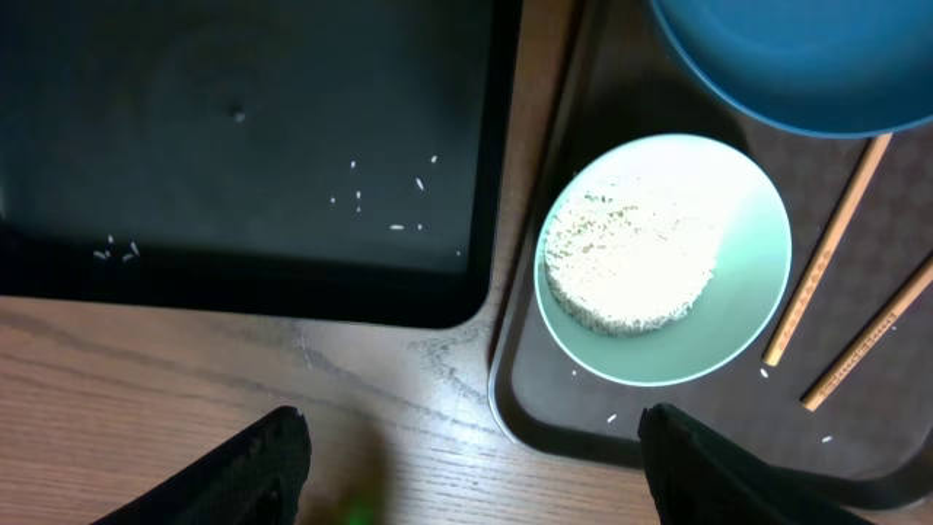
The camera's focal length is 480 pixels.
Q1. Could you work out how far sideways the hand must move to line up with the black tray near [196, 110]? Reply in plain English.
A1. From here, 0.14 metres to the left.

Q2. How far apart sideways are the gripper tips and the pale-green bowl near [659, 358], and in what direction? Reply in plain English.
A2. Should be 0.10 metres to the right.

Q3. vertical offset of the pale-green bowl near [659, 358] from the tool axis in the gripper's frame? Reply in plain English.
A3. It's 0.08 metres down in the gripper's frame.

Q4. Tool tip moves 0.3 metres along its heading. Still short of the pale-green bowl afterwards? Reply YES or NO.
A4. NO.

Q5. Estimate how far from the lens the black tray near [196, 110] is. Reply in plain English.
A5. Roughly 0.24 metres.

